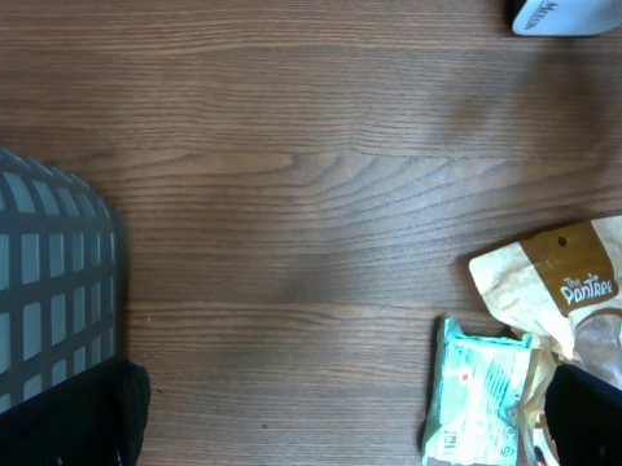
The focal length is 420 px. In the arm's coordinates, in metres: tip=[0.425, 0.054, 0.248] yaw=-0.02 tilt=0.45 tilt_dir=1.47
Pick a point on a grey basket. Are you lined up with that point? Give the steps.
Grey basket: at (4, 271)
Going straight down, the gripper lands at: (328, 273)
Gap right in the picture ~ -0.143 m
Gap up in the picture ~ 0.016 m
Picture right, in the arm's axes = (cos(yaw), sin(yaw)) = (cos(-0.02), sin(-0.02)) = (1.000, -0.020)
Picture up, in the arm's axes = (-sin(yaw), cos(yaw)) = (0.020, 1.000)
Move = gap right * picture right + gap up * picture up = -0.143 * (1.000, -0.020) + 0.016 * (0.020, 1.000) = (-0.143, 0.019) m
Goal = tip + move = (0.425, 0.054) + (-0.143, 0.019) = (0.282, 0.073) m
Length of the move = sqrt((-0.143)**2 + 0.019**2) = 0.144 m
Lined up (within 0.02 m)? 0.144 >= 0.02, so no
